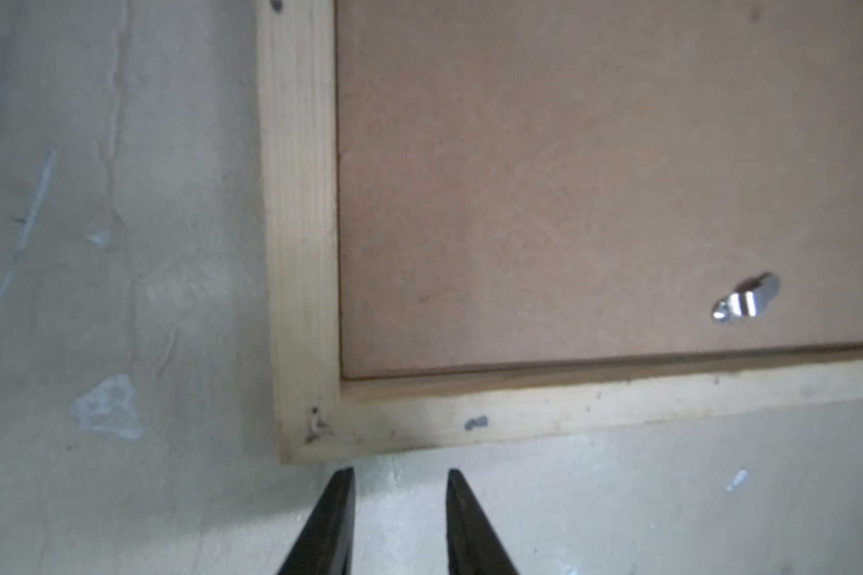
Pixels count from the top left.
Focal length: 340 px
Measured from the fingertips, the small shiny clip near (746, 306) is 0.13 meters away.
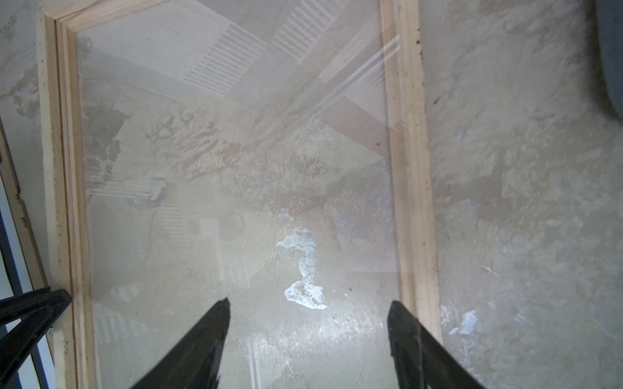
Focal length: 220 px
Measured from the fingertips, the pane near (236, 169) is 0.13 meters away.
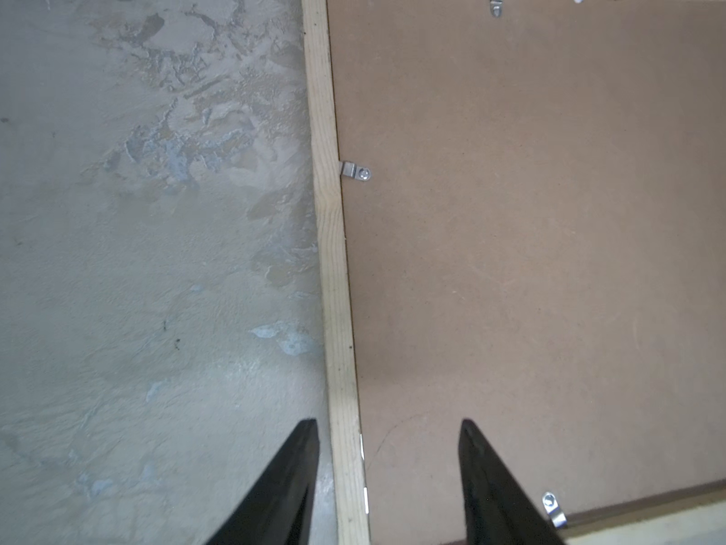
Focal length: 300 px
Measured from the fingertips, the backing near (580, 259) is 0.17 meters away.
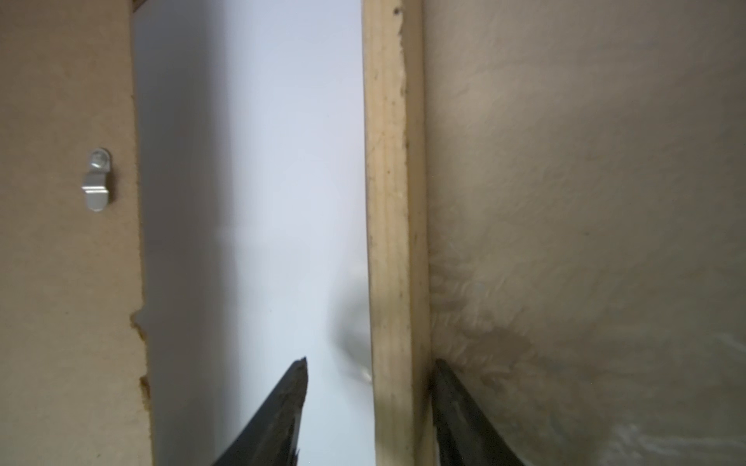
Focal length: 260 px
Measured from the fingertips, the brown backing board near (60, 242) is 0.12 meters away.
